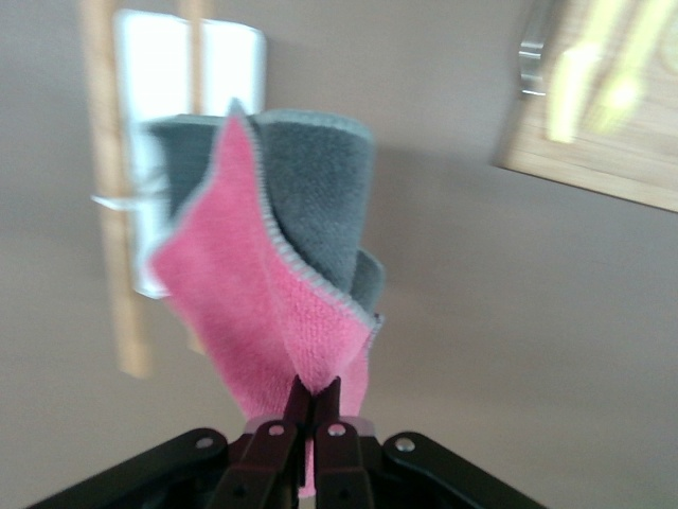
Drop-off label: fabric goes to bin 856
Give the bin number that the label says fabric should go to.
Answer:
Bin 856
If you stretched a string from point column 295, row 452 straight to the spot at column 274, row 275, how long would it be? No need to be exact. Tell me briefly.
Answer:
5 centimeters
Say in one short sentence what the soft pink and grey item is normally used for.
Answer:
It is normally used for wiping or drying things.
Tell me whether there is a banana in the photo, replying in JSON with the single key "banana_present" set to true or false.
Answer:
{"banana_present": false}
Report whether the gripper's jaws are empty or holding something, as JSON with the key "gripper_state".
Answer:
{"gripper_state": "holding something"}
